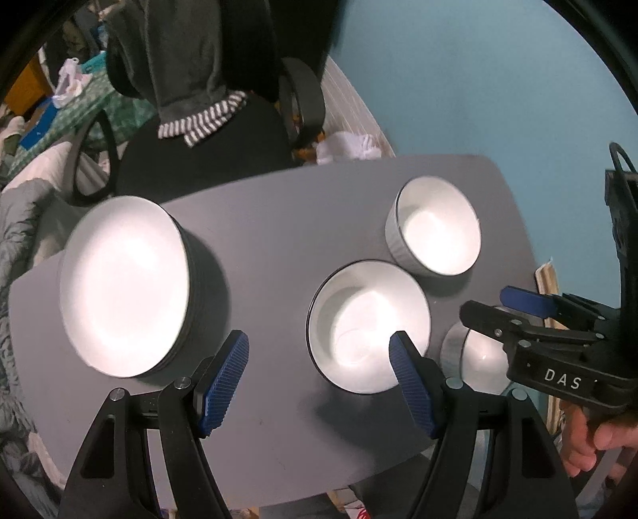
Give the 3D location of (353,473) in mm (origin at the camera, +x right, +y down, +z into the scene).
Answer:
(40, 232, 205)

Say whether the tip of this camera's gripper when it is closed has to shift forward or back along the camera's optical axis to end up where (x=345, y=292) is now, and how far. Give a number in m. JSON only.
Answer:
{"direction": "forward", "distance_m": 0.104}

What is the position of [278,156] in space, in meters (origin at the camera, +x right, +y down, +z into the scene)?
(-0.089, -0.255, 0.504)

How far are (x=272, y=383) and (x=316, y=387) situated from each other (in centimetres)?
4.4

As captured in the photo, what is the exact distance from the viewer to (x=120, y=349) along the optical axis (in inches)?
7.17

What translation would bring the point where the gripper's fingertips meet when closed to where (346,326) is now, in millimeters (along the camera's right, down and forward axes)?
(28, 21, 104)

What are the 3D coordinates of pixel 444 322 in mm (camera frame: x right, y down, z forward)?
(149, 63, 257)

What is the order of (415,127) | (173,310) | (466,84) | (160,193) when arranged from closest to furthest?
(173,310) < (466,84) < (160,193) < (415,127)

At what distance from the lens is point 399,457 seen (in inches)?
8.48

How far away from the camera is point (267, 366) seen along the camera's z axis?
0.721 feet

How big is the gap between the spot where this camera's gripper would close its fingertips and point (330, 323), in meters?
0.104

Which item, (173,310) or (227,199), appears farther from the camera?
(227,199)

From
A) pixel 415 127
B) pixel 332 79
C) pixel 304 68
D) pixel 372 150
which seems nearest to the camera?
pixel 304 68

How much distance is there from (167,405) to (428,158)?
382 millimetres

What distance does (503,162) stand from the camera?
317mm

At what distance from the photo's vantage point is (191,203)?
0.236 metres

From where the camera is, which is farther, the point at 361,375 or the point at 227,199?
the point at 227,199

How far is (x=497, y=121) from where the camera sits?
28.9cm

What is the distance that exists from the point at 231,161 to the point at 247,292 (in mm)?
392

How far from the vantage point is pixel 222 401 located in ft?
0.258

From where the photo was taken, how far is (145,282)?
205 mm

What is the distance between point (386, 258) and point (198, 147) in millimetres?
507

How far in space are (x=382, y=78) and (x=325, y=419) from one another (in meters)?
0.784

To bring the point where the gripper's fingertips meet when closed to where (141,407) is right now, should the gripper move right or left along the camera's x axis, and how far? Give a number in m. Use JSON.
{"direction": "left", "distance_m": 0.065}

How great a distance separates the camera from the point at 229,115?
49.3 cm

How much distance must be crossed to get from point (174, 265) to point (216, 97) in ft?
1.777

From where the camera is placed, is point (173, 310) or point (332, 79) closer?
point (173, 310)
